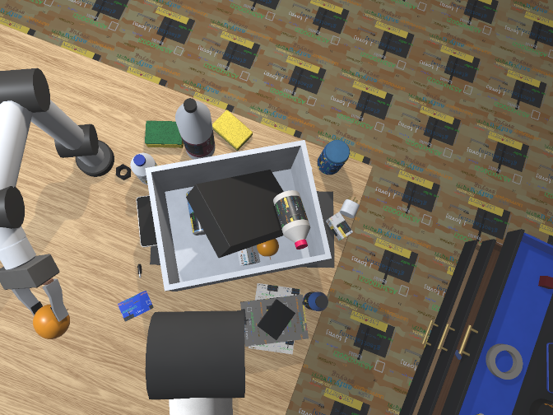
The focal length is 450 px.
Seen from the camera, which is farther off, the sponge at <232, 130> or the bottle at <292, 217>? The sponge
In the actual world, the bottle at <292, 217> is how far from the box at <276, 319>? 0.9 ft
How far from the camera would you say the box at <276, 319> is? 3.9 ft
